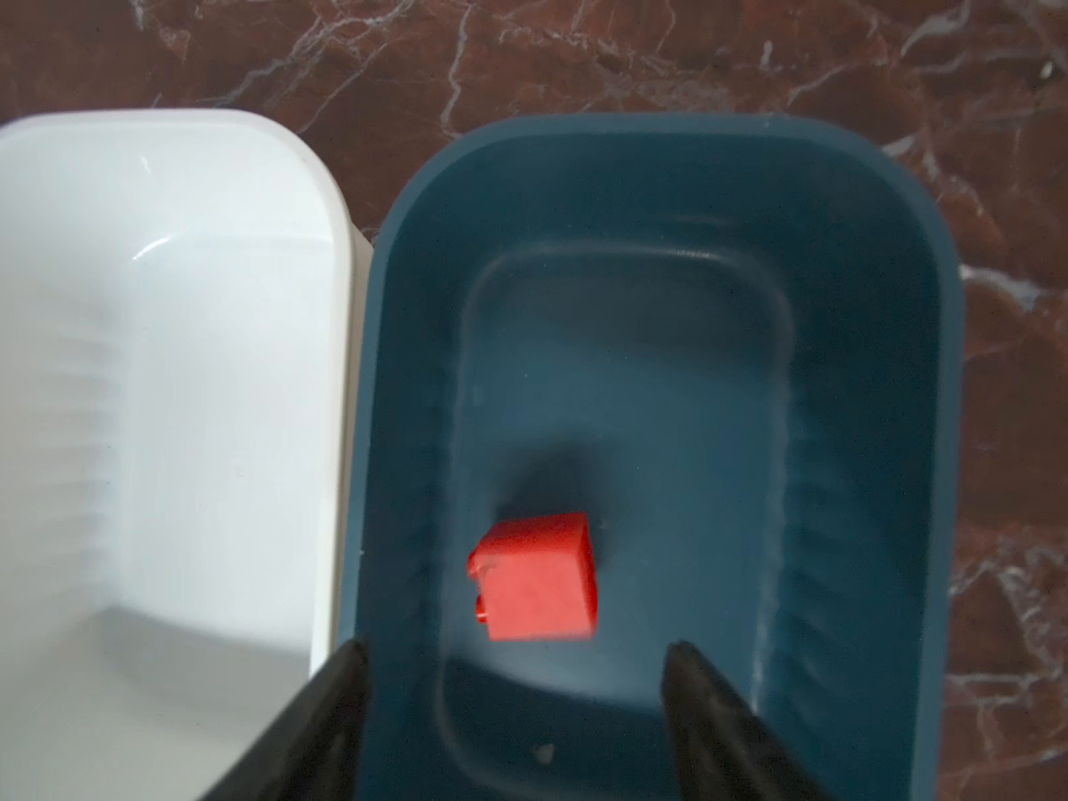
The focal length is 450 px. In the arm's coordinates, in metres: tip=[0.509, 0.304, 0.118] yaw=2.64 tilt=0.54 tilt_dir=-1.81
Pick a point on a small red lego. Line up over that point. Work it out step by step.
Small red lego: pixel (538, 576)
Spot straight below the gripper: (532, 573)
Offset right in the image ≈ 0.002 m
Offset up in the image ≈ -0.001 m
Image right, in the arm's axes = (cos(yaw), sin(yaw)) = (cos(2.64), sin(2.64)) = (-0.877, 0.481)
Image up, in the arm's axes = (-sin(yaw), cos(yaw)) = (-0.481, -0.877)
Move = offset right * image right + offset up * image up = 0.002 * (-0.877, 0.481) + (-0.001) * (-0.481, -0.877) = (-0.001, 0.002) m
New position = tip + move = (0.509, 0.304) + (-0.001, 0.002) = (0.508, 0.306) m
Distance to move = sqrt((-0.001)^2 + 0.002^2) = 0.002 m
Lined up to begin with (within 0.02 m)? 0.002 < 0.02, so yes
